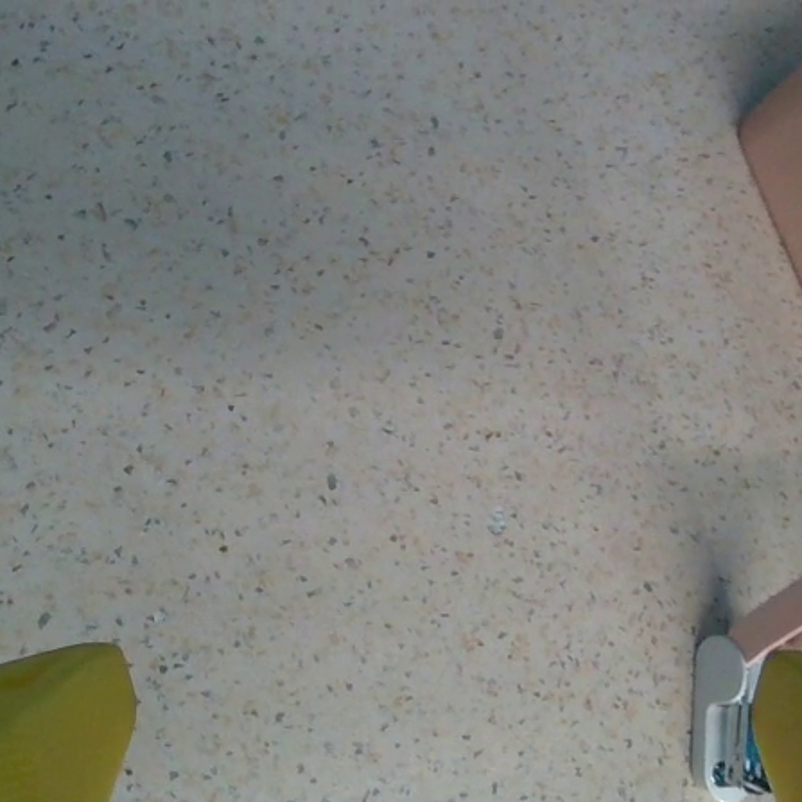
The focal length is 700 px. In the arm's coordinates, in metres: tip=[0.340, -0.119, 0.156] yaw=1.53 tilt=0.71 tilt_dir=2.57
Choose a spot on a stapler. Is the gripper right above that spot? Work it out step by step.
Stapler: at (725, 714)
Where the gripper would land: (263, 585)
Offset right in the picture ≈ 0.179 m
Offset up in the picture ≈ -0.055 m
Picture right, in the arm's axes = (cos(yaw), sin(yaw)) = (cos(1.53), sin(1.53)) = (0.041, 0.999)
Picture up, in the arm's axes = (-sin(yaw), cos(yaw)) = (-0.999, 0.041)
Move = offset right × picture right + offset up × picture up = 0.179 × (0.041, 0.999) + (-0.055) × (-0.999, 0.041) = (0.062, 0.177) m
Target = tip + move = (0.340, -0.119) + (0.062, 0.177) = (0.402, 0.058) m
Distance to move = √(0.062² + 0.177²) = 0.188 m
Lined up (within 0.02 m)? 0.188 ≥ 0.02, so no
